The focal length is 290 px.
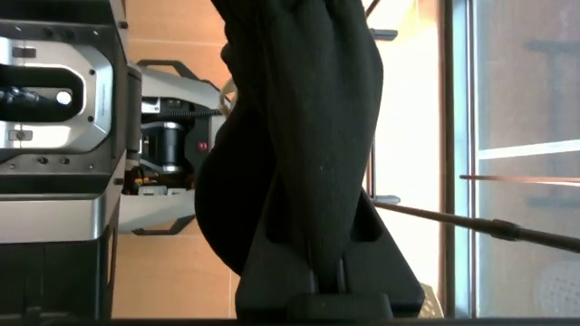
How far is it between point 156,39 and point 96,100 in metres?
0.98

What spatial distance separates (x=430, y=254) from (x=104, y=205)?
131.7 cm

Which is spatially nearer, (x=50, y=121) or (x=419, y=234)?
(x=50, y=121)

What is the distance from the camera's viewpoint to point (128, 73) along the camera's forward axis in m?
0.47

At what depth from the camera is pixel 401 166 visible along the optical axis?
1275 millimetres

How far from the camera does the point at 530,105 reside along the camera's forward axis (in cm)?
99.1

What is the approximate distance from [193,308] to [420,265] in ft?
3.18

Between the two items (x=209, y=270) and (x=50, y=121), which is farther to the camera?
(x=209, y=270)

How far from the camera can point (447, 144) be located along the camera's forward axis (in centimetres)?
130.2

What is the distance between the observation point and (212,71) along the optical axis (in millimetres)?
1225

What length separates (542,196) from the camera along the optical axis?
92.7 cm

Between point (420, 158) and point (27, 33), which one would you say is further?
point (420, 158)

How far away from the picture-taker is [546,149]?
3.035 ft

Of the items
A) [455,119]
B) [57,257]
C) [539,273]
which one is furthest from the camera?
[455,119]

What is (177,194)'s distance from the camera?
3.163ft

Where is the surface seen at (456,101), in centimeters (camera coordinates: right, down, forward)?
(73.7, -27.2, 127.3)

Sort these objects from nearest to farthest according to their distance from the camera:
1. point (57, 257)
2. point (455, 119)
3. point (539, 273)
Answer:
point (57, 257) < point (539, 273) < point (455, 119)

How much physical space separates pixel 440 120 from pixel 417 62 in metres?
0.28

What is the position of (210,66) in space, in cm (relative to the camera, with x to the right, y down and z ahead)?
(-32.7, -40.9, 122.4)

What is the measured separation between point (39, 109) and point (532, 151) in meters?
1.29

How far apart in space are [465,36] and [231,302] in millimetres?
1525

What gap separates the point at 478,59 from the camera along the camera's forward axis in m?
1.26

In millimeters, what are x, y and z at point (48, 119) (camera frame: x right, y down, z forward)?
(-306, -56, 367)
